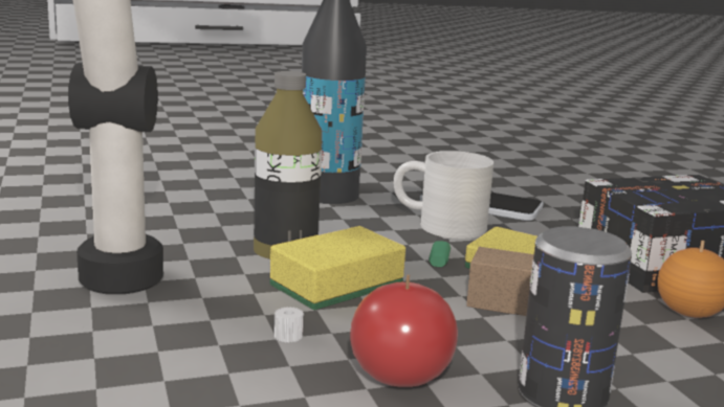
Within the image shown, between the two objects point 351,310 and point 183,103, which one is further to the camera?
point 183,103

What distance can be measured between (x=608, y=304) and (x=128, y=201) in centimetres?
41.4

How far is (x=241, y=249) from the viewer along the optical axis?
34.29 inches

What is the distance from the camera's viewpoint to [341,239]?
80.3 cm

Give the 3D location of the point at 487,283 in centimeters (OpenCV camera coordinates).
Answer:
(11.1, 7.1, 75.0)

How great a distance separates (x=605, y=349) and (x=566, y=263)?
71 mm

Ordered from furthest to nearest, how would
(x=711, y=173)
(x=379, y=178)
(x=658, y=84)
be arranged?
1. (x=658, y=84)
2. (x=711, y=173)
3. (x=379, y=178)

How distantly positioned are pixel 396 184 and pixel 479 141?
0.445 metres

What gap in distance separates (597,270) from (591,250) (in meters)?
0.016

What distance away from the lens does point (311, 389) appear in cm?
61.4

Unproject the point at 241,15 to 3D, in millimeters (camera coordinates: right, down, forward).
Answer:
(-311, -487, 2216)

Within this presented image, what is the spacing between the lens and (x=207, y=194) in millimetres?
1042

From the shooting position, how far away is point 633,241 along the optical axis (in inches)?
32.28

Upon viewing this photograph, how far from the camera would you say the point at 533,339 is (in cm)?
59.1

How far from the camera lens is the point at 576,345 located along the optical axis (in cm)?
57.1

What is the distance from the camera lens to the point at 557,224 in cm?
99.8

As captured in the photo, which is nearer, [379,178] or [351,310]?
[351,310]
